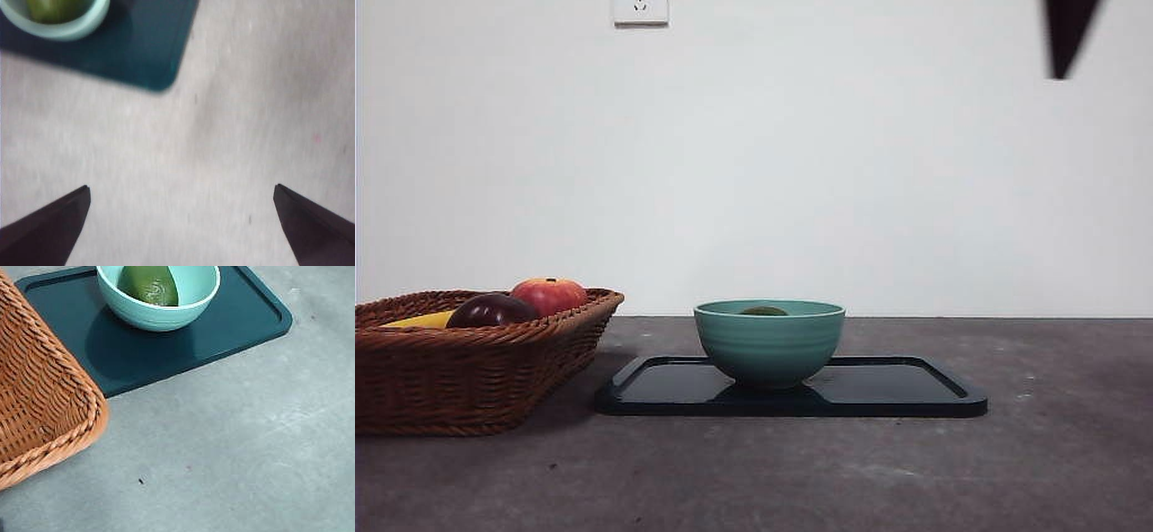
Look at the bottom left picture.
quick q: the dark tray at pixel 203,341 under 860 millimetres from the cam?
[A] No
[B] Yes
B

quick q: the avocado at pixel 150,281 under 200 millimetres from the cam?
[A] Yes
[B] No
B

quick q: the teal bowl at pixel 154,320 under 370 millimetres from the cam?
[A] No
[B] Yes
A

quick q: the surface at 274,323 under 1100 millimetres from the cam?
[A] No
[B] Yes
B

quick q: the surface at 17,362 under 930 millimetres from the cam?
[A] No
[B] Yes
B

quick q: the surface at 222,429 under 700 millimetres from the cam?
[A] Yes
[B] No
A

